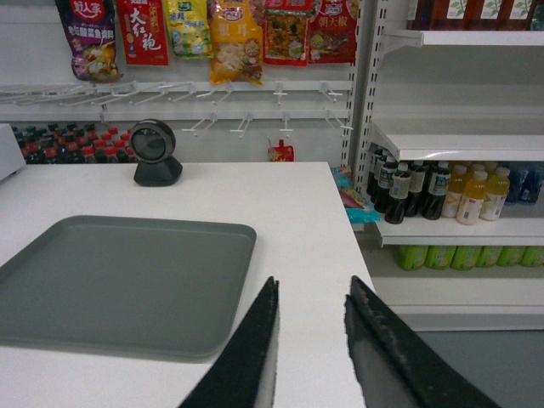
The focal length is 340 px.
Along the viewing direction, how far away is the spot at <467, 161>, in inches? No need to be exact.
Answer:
Approximately 44 in.
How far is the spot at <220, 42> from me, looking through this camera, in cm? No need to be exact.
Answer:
Approximately 105 cm.
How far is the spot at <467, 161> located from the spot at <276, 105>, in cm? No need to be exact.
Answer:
Approximately 67 cm.
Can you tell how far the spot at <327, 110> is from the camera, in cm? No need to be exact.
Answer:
Approximately 121 cm.
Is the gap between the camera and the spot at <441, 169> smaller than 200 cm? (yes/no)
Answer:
Yes.
